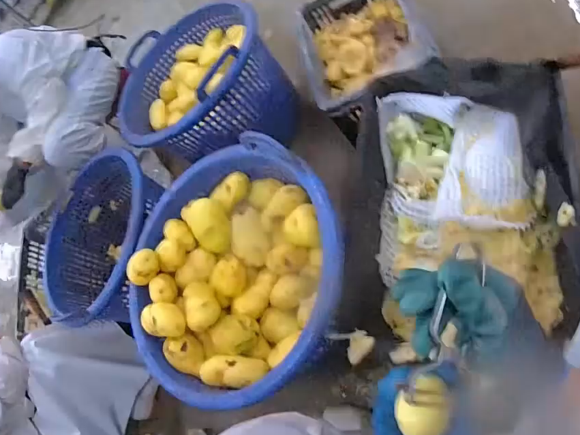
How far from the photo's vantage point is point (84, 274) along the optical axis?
1151mm

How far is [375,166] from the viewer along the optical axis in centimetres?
72.5

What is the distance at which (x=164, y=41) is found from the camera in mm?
1106

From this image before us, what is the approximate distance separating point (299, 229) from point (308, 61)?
0.50m

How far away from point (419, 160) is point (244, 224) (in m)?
0.34

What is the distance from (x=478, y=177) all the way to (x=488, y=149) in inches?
1.98

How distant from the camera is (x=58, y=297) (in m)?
1.12

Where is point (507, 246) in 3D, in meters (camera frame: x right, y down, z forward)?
(0.352, 0.046, 0.620)

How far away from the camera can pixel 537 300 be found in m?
0.60

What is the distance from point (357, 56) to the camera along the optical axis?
2.969ft

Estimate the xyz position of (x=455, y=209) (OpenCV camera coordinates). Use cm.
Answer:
(26.2, -1.4, 63.4)

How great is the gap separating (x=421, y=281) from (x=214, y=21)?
1051 millimetres

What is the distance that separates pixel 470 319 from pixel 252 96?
79.5 cm

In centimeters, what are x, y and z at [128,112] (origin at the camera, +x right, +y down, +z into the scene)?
(-45.0, -28.7, 106.8)

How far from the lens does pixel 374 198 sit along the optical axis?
28.46 inches

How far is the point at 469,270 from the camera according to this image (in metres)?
0.28

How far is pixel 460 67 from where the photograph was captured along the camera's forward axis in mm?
656
